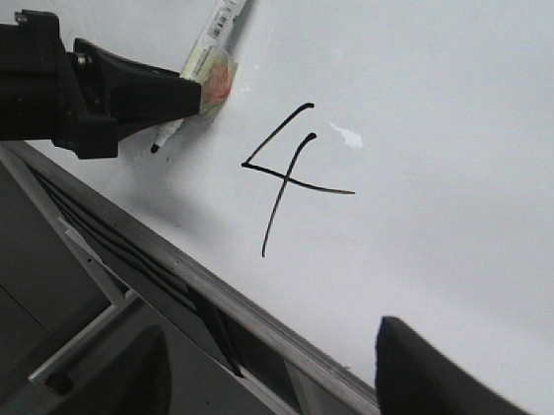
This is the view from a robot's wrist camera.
### Across and up/down, how far is the marker at (207, 51) from where the TCP is pointing?
left: 4.2 centimeters, up: 6.6 centimeters

### lateral delta fingertips to the whiteboard at (447, 115)
right: 9.0 centimeters

